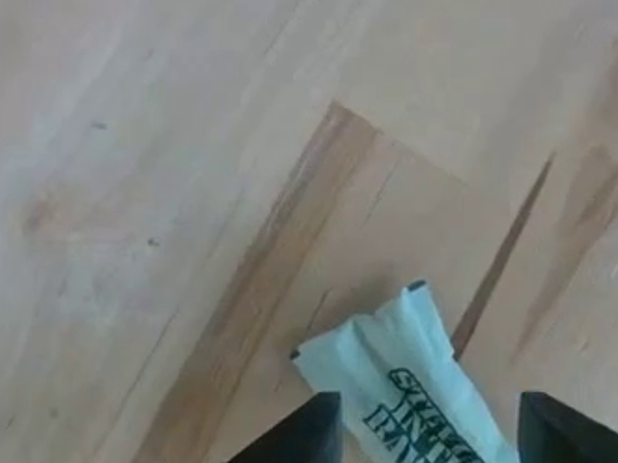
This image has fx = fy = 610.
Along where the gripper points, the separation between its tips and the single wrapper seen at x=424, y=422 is 0.007 meters.
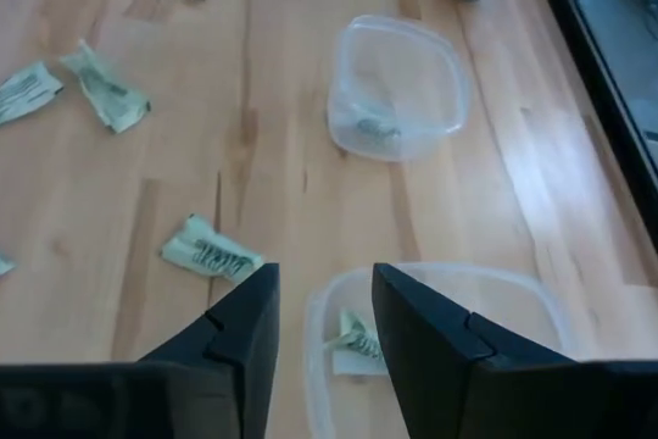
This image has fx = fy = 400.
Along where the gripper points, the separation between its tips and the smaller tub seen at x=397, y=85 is 0.244 meters.
